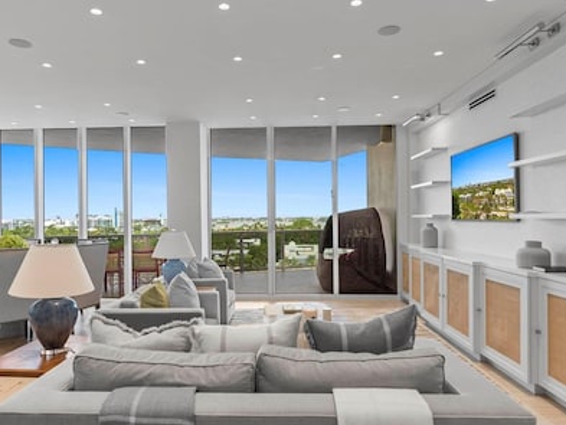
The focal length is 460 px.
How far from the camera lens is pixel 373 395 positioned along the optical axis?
60.5 inches

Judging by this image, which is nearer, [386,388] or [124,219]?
[386,388]

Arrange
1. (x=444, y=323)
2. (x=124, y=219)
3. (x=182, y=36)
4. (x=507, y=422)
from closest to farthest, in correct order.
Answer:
(x=507, y=422), (x=182, y=36), (x=444, y=323), (x=124, y=219)

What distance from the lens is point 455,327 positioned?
4842mm

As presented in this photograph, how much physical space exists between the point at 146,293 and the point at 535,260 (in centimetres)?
303

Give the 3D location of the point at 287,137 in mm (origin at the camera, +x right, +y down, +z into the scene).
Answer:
(55, -1251, 7671)

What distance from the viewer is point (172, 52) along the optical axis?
13.3ft

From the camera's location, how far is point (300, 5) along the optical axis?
127 inches

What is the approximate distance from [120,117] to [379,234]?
14.7 feet

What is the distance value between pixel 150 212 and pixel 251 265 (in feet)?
6.27

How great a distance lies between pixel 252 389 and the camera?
1662 mm

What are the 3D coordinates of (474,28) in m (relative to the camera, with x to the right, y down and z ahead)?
(1.51, -1.46, 3.74)

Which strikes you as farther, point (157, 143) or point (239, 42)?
point (157, 143)

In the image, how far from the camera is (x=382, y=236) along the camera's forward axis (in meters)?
7.63

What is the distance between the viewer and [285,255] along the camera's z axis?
7.67m

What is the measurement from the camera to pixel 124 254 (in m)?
7.53

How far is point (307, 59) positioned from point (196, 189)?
3120mm

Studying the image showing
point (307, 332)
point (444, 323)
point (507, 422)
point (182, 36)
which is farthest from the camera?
point (444, 323)

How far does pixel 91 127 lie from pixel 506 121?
6077 mm

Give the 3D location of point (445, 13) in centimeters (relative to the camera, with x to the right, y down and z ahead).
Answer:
(119, -146, 346)

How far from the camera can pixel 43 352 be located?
251cm

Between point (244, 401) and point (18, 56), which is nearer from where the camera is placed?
point (244, 401)

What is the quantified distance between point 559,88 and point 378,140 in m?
3.92
